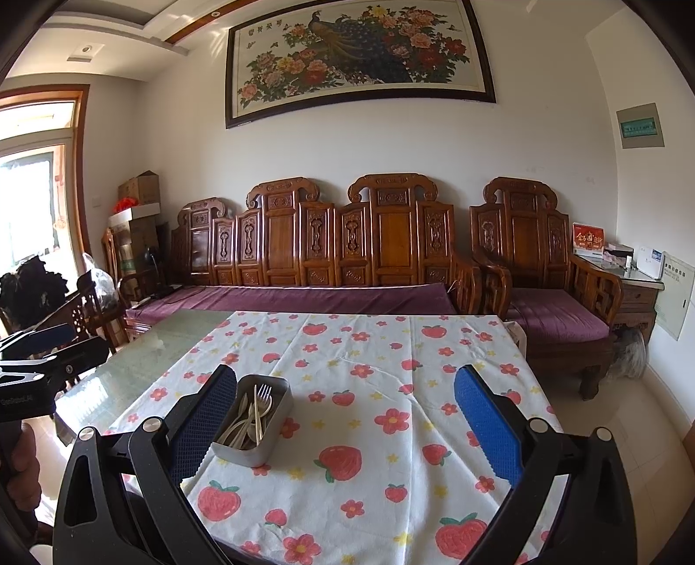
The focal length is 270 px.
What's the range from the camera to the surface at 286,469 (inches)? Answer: 14.6 inches
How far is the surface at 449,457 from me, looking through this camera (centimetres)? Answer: 37.0 centimetres
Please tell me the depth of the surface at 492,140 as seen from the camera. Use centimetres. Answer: 128.1 centimetres
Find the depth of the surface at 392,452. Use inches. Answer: 15.7 inches
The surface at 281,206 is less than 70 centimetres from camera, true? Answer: no
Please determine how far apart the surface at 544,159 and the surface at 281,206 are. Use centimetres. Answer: 172.5 centimetres
